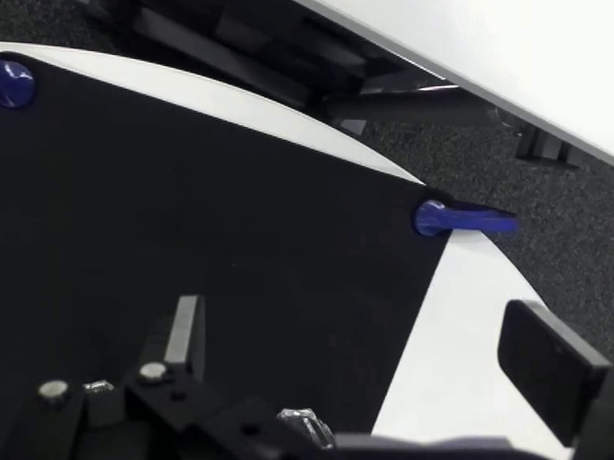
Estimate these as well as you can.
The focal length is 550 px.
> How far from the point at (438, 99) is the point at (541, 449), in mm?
368 mm or so.
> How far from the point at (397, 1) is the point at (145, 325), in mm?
303 mm or so.
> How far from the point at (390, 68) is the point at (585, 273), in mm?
818 mm or so.
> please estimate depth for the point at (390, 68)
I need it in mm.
It's 913 mm away.
